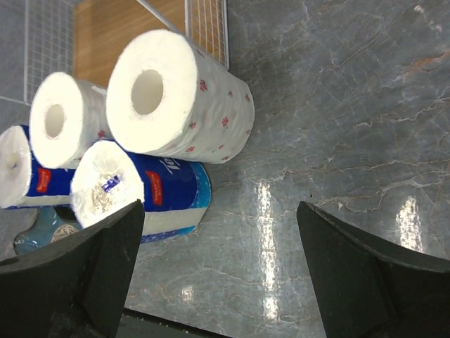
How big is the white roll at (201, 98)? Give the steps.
Actual size ≈ 15.0 cm
Opposite edges: (108, 85), (253, 106)
Size in the image = √((253 - 108)² + (106 - 85)²) = 147 px
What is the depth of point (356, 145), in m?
0.26
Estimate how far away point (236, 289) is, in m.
0.31
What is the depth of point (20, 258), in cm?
7.7
